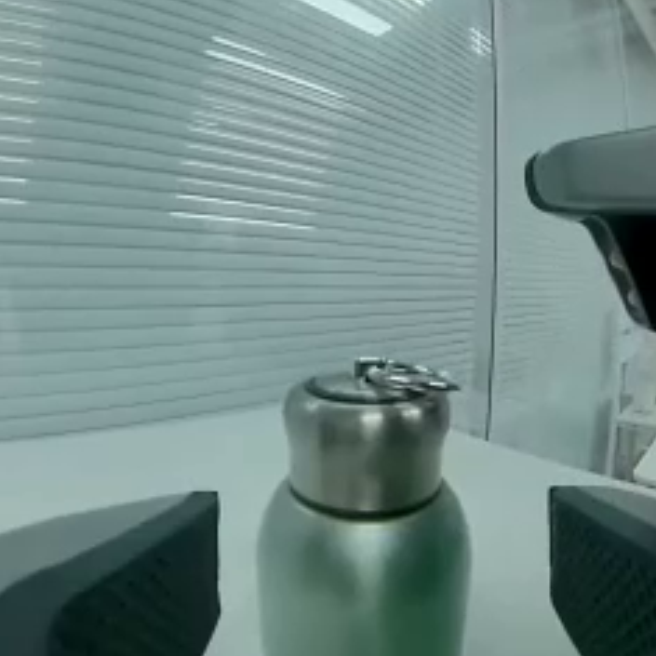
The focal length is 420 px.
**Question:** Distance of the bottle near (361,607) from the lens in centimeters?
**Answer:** 11.2

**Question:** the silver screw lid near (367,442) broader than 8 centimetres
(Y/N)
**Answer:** N

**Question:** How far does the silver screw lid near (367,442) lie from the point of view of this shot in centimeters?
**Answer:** 11.7

